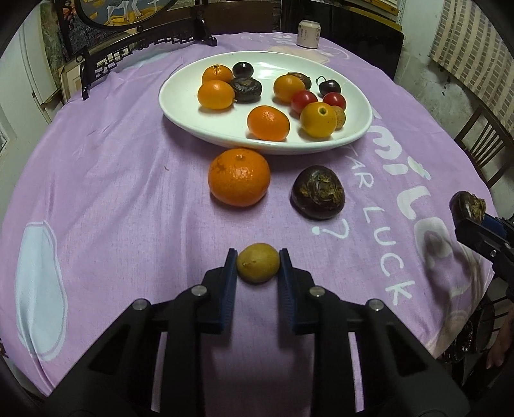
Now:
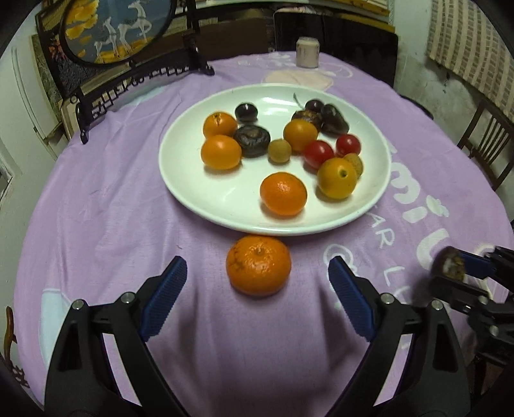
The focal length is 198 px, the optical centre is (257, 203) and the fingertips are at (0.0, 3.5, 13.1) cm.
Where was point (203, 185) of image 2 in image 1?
[196, 119]
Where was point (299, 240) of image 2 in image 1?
[279, 167]
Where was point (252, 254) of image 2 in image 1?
[234, 160]
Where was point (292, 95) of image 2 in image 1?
[287, 62]
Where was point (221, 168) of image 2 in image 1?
[214, 108]
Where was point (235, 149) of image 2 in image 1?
[229, 92]
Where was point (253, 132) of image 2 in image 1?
[246, 82]
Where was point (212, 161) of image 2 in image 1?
[206, 99]
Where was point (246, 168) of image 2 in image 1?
[237, 110]
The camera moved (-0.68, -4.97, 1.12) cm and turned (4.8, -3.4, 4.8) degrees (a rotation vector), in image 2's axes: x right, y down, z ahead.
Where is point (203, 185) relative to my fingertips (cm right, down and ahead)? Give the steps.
Match in image 1: (196, 119)
Lens distortion: too large to triangulate
Estimated depth ≈ 19.0 cm
Right of the camera = (x − centre x) × depth / focal length = (203 − 257) × 19.0 / 198 = -5.2 cm
Down from the camera = (y − centre y) × depth / focal length = (185 − 203) × 19.0 / 198 = -1.7 cm
Offset = (right, down, depth) − fingertips = (-5.2, -1.7, 19.0) − (0.0, 3.5, 13.1) = (-5.2, -5.2, 5.9) cm
Between the fingers? no
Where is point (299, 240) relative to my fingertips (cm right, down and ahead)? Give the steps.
Match in image 1: (279, 167)
Lens distortion: small
With the camera's turn undone = (279, 167) rotated by (-4.8, 3.4, -4.8) degrees = (288, 181)
Parallax in y = 181 − 240 = -59 px
Pixels from centre = 181 − 203 = -22 px
Depth = (focal length × move down − pixels from centre × move ahead) / parallax = (198 × (-4.97) − (-22) × 1.12) / (-59) = (-984.06 − (-24.64)) / (-59) = -959.42 / (-59) = 16.3 cm
Right of the camera ≈ 3.6 cm
Down from the camera ≈ 3.1 cm
Offset = (right, down, depth) − fingertips = (3.6, 3.1, 16.3) − (0.0, 3.5, 13.1) = (3.6, -0.4, 3.2) cm
Between the fingers? no
